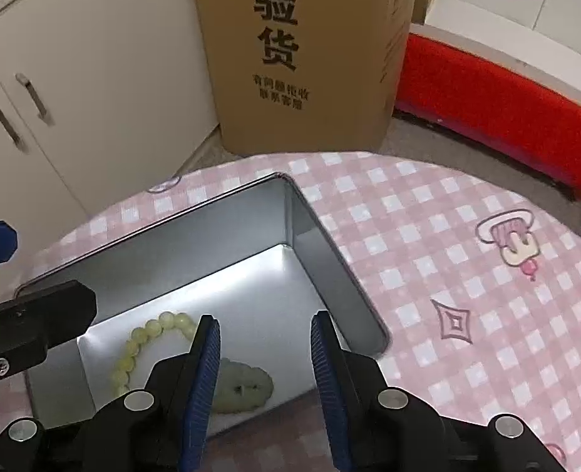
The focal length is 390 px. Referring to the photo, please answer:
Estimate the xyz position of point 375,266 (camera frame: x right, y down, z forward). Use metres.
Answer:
(0.051, 0.018, 0.228)

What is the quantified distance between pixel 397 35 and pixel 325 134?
0.318m

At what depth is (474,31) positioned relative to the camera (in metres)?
0.959

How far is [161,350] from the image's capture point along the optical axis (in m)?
0.199

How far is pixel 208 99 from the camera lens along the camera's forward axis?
1.049m

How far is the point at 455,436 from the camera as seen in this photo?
0.068 m

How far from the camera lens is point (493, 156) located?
1204 millimetres

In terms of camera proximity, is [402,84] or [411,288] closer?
[411,288]

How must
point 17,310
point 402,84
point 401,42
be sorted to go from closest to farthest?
point 17,310 → point 401,42 → point 402,84

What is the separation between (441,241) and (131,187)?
849 mm

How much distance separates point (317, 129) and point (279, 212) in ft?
2.660

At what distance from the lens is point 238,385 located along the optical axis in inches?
7.31

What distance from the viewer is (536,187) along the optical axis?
1.140 meters

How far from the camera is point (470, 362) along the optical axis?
19.6 centimetres

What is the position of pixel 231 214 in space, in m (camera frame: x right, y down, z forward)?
(-0.028, -0.010, 0.186)

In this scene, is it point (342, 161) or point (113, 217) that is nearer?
point (113, 217)

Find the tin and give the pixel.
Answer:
(329, 256)

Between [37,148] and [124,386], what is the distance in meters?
0.610
